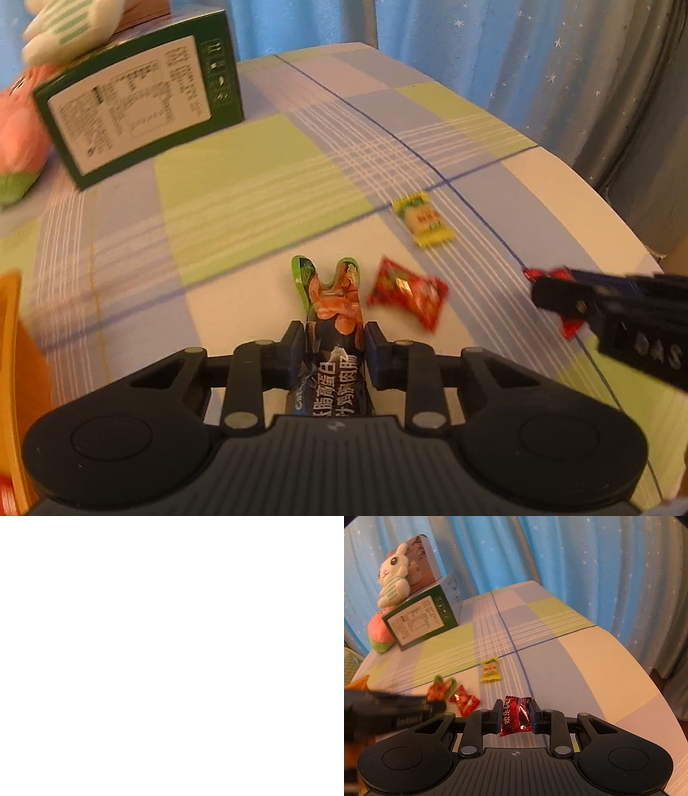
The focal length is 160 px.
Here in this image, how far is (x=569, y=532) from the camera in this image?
443mm

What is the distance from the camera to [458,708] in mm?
216

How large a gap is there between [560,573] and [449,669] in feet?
2.008

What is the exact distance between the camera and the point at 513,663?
0.850ft

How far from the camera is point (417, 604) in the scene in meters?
0.334

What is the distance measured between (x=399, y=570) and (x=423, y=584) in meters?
0.118

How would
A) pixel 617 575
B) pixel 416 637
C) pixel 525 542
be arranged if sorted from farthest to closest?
pixel 617 575
pixel 525 542
pixel 416 637

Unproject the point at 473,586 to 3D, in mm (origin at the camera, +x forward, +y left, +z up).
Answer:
(592, 173, 323)

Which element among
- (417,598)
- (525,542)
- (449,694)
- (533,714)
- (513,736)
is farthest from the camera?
(525,542)

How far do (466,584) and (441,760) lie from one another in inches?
25.68

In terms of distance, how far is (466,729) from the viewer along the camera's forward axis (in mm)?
73

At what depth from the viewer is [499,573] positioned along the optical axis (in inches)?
24.84

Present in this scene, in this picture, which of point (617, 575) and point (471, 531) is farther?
point (617, 575)

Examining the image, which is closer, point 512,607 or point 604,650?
point 604,650

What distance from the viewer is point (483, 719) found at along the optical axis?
9.2 centimetres

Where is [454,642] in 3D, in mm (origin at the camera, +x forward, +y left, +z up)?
(347, 138, 51)

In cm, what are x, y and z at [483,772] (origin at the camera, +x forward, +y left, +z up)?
(4.5, 1.1, -3.6)

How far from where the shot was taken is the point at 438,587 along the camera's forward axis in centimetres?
32.8

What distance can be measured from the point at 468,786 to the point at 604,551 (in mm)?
762

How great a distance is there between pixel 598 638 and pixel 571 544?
1.616ft

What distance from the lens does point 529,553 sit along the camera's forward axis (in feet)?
1.563

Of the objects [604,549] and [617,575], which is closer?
[604,549]

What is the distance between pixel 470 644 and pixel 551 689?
0.197m
